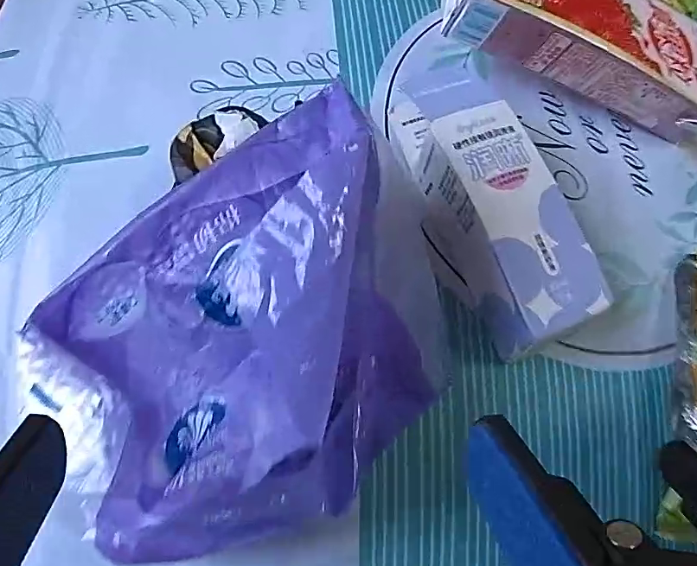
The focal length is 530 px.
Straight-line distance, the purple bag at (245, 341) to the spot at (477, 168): 10.0 cm.
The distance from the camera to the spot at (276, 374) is 13.2 cm.
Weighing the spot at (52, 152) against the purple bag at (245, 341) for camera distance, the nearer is the purple bag at (245, 341).
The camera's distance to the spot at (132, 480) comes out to 13.7 cm.
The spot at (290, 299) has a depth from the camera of 13.0 cm.
